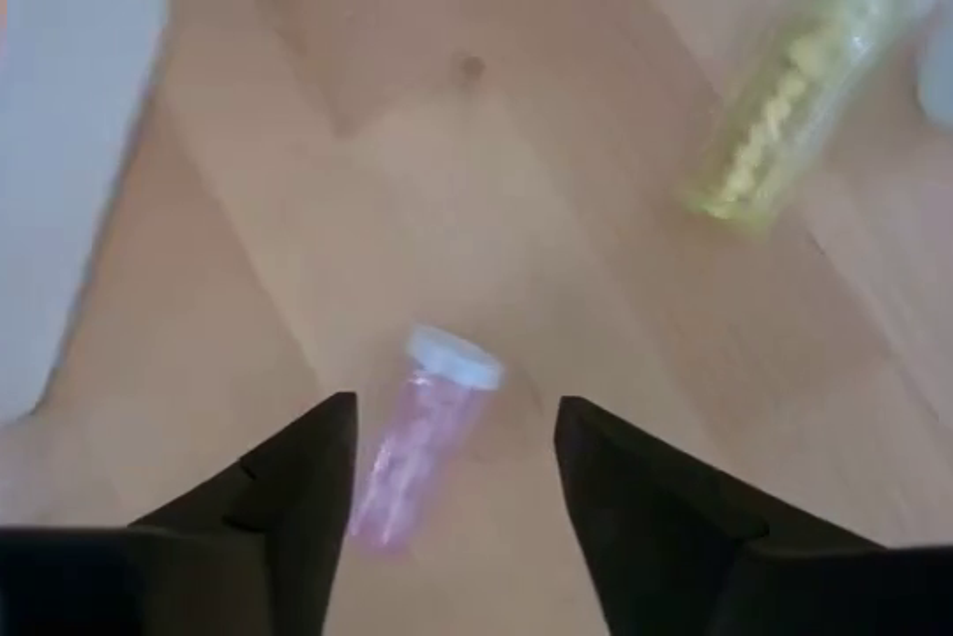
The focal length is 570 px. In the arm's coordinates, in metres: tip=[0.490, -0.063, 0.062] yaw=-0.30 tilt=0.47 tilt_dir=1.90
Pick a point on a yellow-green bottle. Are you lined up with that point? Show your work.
Yellow-green bottle: at (835, 36)
Spot straight below the gripper: (503, 394)
Gap right in the picture ≈ 0.079 m
Gap up in the picture ≈ 0.085 m
Picture right, in the arm's axes = (cos(yaw), sin(yaw)) = (cos(-0.30), sin(-0.30)) = (0.955, -0.296)
Picture up, in the arm's axes = (-sin(yaw), cos(yaw)) = (0.296, 0.955)
Move = gap right × picture right + gap up × picture up = 0.079 × (0.955, -0.296) + 0.085 × (0.296, 0.955) = (0.101, 0.058) m
New position = tip + move = (0.490, -0.063) + (0.101, 0.058) = (0.591, -0.005) m
Distance to move = √(0.101² + 0.058²) = 0.116 m
Lined up (within 0.02 m)? 0.116 ≥ 0.02, so no
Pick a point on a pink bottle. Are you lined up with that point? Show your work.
Pink bottle: at (456, 371)
Spot straight below the gripper: (503, 394)
Gap right in the picture ≈ -0.013 m
Gap up in the picture ≈ 0.006 m
Picture right, in the arm's axes = (cos(yaw), sin(yaw)) = (cos(-0.30), sin(-0.30)) = (0.955, -0.296)
Picture up, in the arm's axes = (-sin(yaw), cos(yaw)) = (0.296, 0.955)
Move = gap right × picture right + gap up × picture up = -0.013 × (0.955, -0.296) + 0.006 × (0.296, 0.955) = (-0.011, 0.010) m
New position = tip + move = (0.490, -0.063) + (-0.011, 0.010) = (0.479, -0.053) m
Distance to move = √((-0.011)² + 0.010²) = 0.015 m
Lined up (within 0.02 m)? 0.015 < 0.02, so yes
